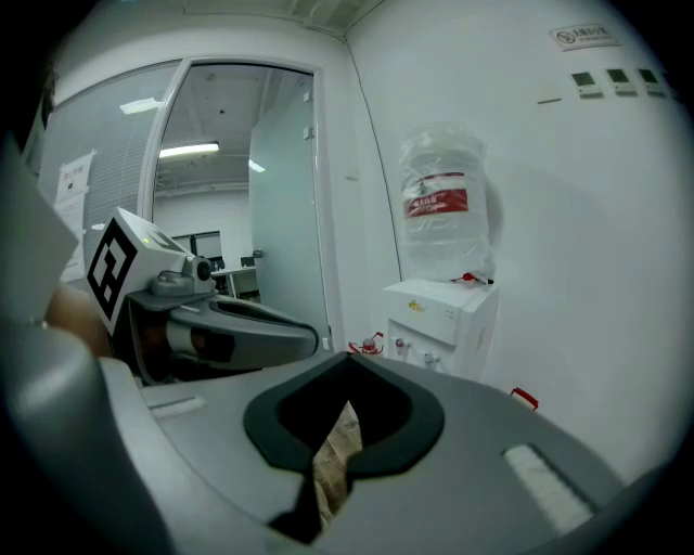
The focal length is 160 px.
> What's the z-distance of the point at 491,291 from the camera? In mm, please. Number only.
375
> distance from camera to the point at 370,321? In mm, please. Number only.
1067
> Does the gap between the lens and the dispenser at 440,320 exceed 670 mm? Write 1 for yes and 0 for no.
0
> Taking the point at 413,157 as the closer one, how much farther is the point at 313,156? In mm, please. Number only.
456
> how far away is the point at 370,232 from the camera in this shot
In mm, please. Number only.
932
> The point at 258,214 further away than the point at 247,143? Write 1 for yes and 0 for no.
0
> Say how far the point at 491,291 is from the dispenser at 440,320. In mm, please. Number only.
196
